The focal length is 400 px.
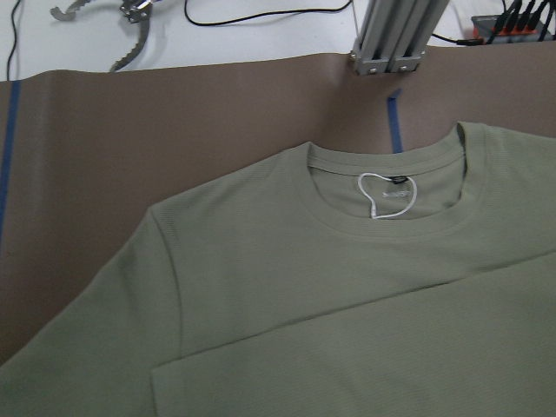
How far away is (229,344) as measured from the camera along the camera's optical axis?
1.165ft

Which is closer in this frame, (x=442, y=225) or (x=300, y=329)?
(x=300, y=329)

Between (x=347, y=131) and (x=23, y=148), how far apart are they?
333 millimetres

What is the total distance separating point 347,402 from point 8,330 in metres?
0.307

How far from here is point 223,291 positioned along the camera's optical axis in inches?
14.50

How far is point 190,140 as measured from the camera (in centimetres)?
41.3

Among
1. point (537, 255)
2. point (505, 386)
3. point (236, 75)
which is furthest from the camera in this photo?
point (236, 75)

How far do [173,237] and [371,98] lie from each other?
24.8cm

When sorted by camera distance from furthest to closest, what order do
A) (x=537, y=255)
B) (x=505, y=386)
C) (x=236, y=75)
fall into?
(x=236, y=75) > (x=537, y=255) > (x=505, y=386)

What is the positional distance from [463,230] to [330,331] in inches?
6.29

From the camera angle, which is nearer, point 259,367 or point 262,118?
point 259,367

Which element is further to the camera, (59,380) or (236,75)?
(236,75)

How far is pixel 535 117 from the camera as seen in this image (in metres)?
0.418

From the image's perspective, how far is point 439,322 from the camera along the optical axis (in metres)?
0.360

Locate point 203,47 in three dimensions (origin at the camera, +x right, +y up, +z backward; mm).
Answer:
(-107, 226, -568)

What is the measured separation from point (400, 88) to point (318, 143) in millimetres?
110

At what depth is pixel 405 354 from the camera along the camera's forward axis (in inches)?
13.87

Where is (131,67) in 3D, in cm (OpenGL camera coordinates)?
(-20.4, 19.3, -55.5)

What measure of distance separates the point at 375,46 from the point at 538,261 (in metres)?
0.255

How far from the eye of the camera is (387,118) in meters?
0.418

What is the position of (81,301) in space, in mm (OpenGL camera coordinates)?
(-180, -86, -366)

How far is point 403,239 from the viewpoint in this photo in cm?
38.2

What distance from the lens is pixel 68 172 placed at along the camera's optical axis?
403mm
